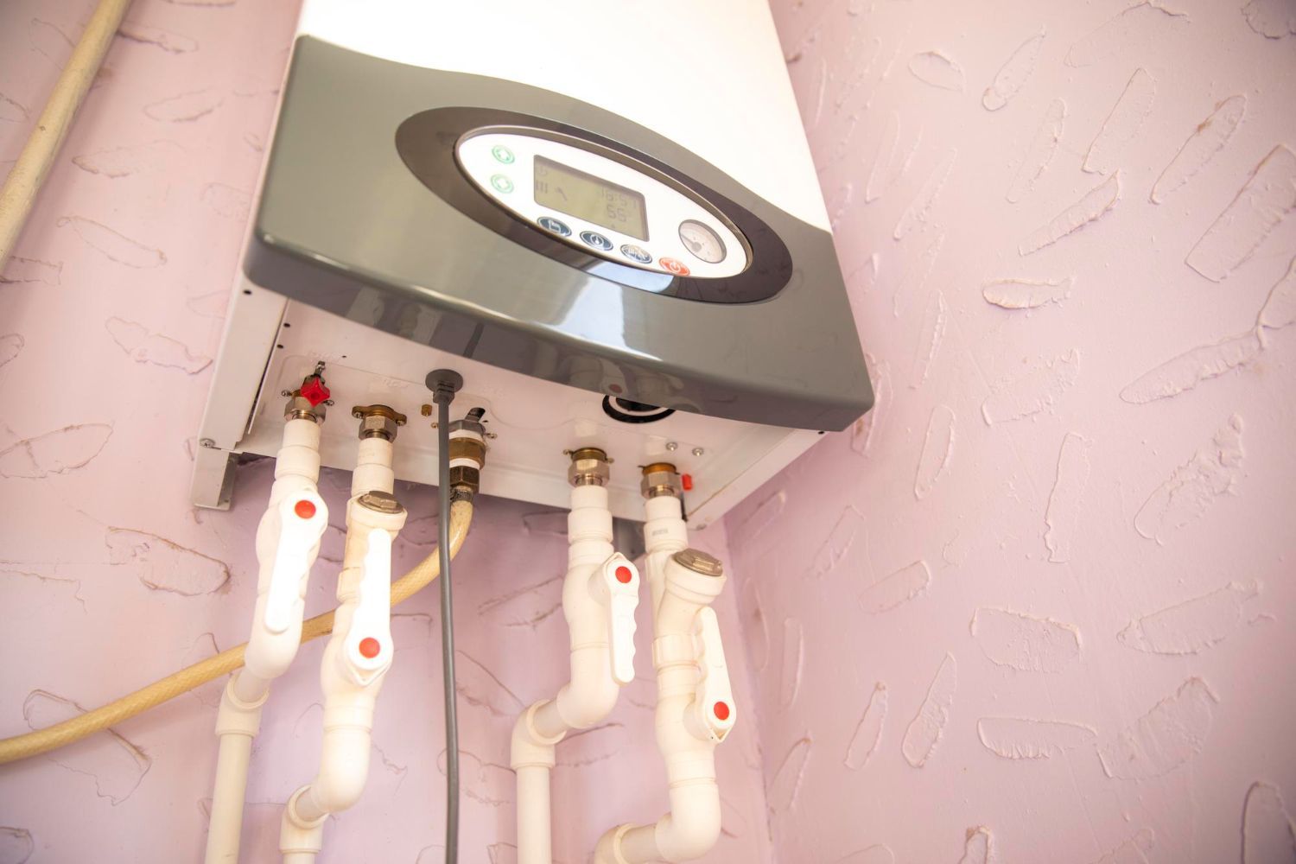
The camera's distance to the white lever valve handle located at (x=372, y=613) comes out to 59.2 centimeters.
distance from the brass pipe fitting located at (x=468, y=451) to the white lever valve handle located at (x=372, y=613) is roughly 15.3 centimeters
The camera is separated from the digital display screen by 68.4 centimeters.
